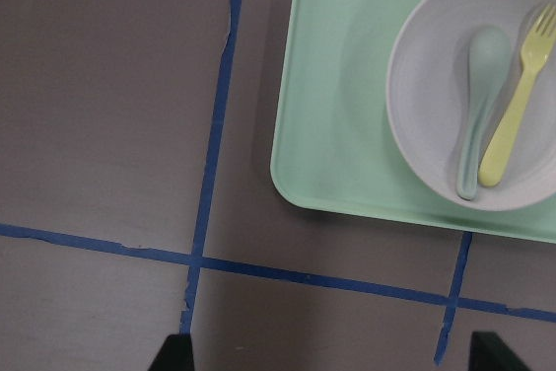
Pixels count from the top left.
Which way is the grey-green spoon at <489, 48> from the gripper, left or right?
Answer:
right
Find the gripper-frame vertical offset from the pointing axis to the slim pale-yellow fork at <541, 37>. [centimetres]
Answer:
up by 15.4
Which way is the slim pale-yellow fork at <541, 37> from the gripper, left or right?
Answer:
right
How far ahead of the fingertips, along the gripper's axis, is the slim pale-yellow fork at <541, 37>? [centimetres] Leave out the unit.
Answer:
27.4
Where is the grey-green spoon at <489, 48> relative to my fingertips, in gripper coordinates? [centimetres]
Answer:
right by 14.3, then up by 14.3, then forward by 26.1
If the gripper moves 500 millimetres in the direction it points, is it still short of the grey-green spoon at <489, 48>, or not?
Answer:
no
